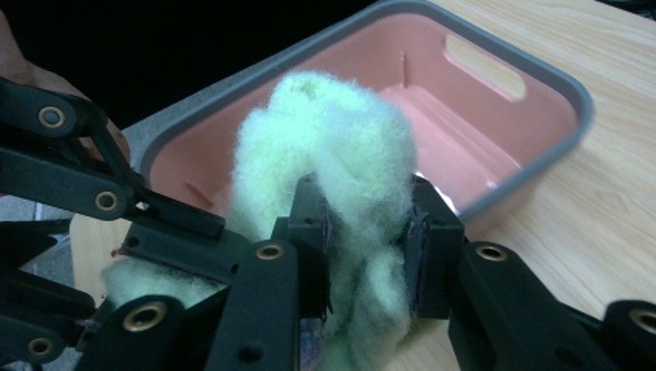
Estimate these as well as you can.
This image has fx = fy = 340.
Looking from the camera, how much further away is the point at (214, 206) than the tray @ (543, 73) in millimetres? Digits only. -> 106
Has the glove @ (333, 130) got more than 200 millimetres of space between it and the camera? -> no
Between the glove @ (333, 130) and the tray @ (543, 73), what's the distance in millimetres? Digits only. -> 194
Please verify whether the lens is less than 60 millimetres from the point at (365, 201). -> no
Depth to the point at (517, 350), please. I need it in millimetres. Digits only. -> 47
What depth does the camera see the point at (563, 98) at in millimetres? Digits only. -> 205
